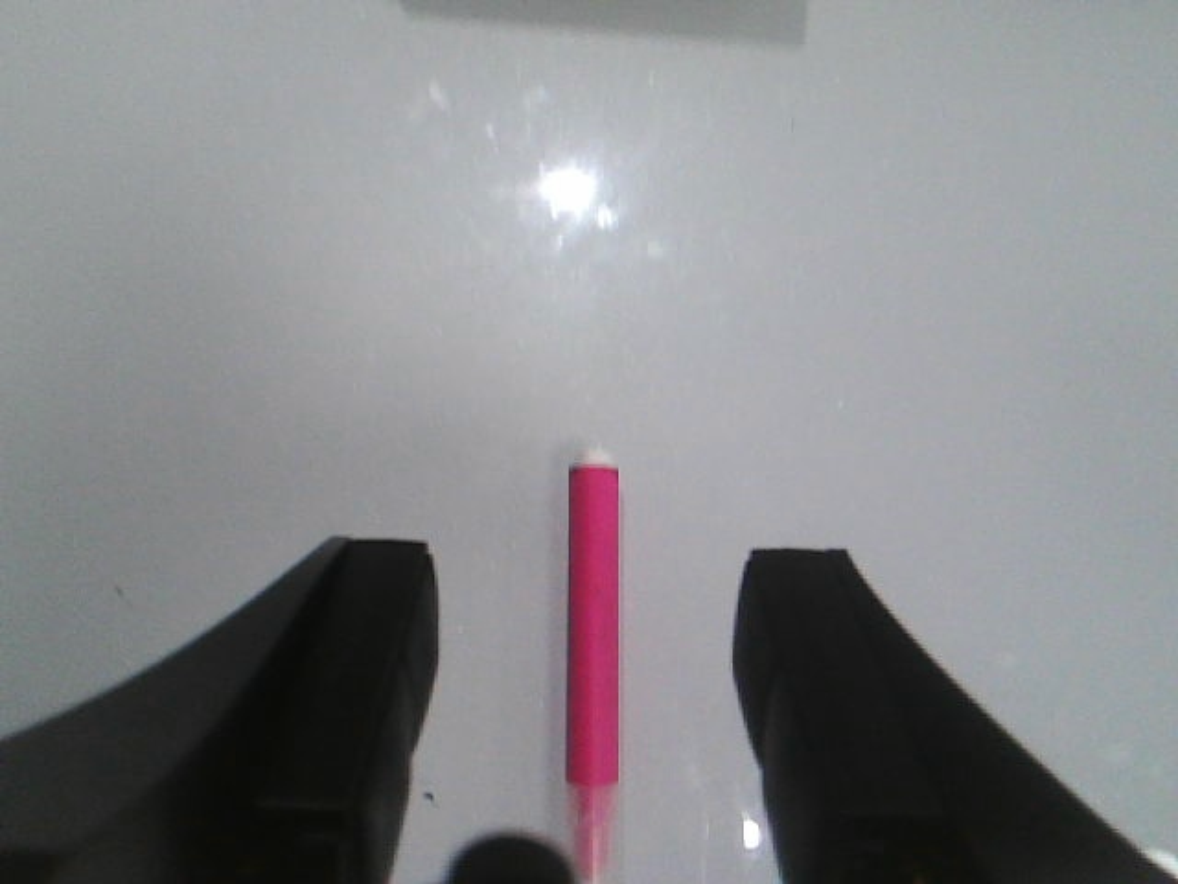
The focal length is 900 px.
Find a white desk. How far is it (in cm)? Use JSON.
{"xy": [884, 277], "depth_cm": 29.9}
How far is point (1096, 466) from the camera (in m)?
0.28
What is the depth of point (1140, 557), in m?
0.27
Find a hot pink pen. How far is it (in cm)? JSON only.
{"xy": [595, 627], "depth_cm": 27.5}
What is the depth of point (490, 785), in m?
0.27
